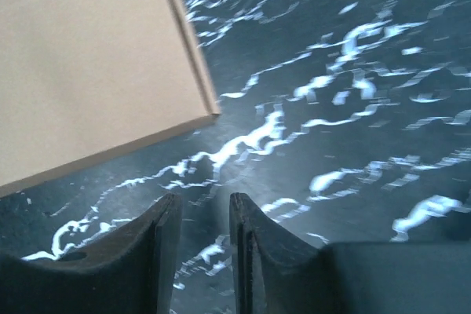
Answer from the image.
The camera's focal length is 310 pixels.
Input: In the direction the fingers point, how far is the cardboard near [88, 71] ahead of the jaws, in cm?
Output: 8.6 cm
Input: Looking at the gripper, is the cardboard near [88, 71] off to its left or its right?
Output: left
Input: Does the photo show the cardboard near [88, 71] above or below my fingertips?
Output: above
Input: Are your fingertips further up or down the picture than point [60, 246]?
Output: up
